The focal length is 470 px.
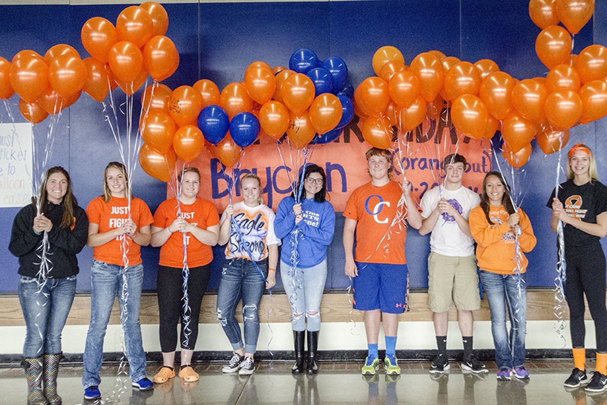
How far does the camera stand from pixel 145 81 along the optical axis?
10.6ft

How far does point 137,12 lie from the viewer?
2.73 meters

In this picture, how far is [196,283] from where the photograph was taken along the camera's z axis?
312cm

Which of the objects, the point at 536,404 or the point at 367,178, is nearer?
the point at 536,404

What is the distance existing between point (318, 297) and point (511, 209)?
1.40 metres

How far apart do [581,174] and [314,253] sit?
1.76 metres

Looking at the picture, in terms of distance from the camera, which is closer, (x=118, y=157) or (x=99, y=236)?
(x=99, y=236)

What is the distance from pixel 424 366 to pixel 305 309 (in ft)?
3.08

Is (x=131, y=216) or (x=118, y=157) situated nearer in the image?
(x=131, y=216)

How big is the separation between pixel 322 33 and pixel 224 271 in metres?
1.94

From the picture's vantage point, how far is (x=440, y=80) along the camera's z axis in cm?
294

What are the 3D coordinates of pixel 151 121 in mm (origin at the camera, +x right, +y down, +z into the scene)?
(-938, -500, 2891)

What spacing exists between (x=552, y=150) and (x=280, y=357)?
239cm

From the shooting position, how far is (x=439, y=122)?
3.55 metres

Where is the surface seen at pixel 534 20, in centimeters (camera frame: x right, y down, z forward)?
(146, -115, 295)

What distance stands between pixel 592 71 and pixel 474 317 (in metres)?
1.82

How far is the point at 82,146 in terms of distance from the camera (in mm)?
3590

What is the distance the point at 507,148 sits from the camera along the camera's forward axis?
3049 millimetres

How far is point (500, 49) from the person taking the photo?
141 inches

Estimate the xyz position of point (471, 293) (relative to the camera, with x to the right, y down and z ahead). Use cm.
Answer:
(114, 62, 316)

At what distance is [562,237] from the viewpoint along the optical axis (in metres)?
2.87
